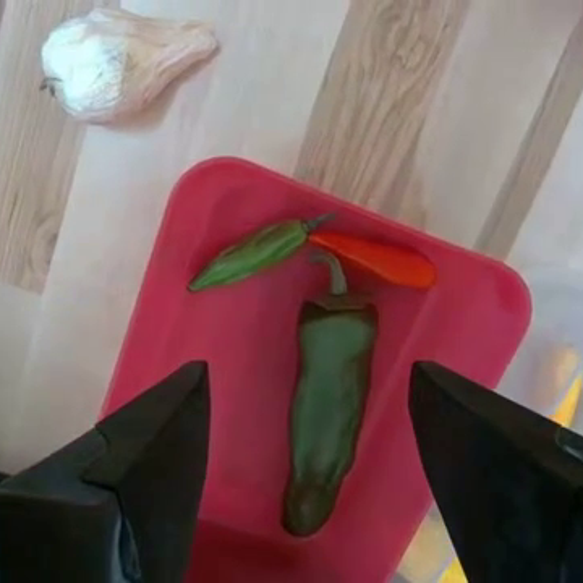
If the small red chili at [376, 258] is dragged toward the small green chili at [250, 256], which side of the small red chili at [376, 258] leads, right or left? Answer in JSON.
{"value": "left"}

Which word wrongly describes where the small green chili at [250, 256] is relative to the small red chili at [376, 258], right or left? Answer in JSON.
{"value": "right"}

